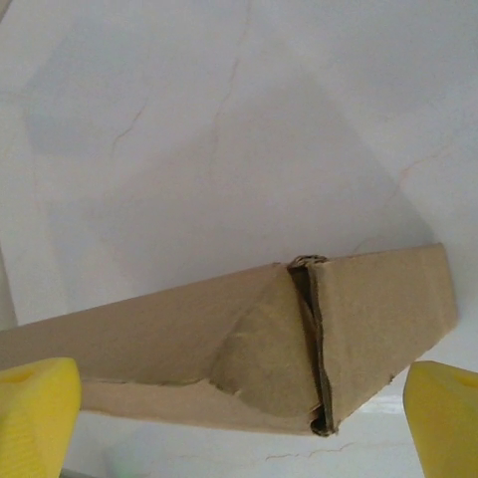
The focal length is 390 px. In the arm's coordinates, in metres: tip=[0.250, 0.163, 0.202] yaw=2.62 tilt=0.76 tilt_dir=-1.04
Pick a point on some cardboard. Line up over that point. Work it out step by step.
Cardboard: at (275, 348)
Where the gripper would land: (328, 330)
Gap right in the picture ≈ -0.006 m
Gap up in the picture ≈ -0.001 m
Picture right, in the arm's axes = (cos(yaw), sin(yaw)) = (cos(2.62), sin(2.62)) = (-0.867, 0.498)
Picture up, in the arm's axes = (-sin(yaw), cos(yaw)) = (-0.498, -0.867)
Move = gap right * picture right + gap up * picture up = -0.006 * (-0.867, 0.498) + (-0.001) * (-0.498, -0.867) = (0.006, -0.002) m
Target = tip + move = (0.250, 0.163) + (0.006, -0.002) = (0.256, 0.161) m
Distance to move = sqrt(0.006^2 + (-0.002)^2) = 0.006 m
Lined up already (within 0.02 m)? 0.006 < 0.02, so yes
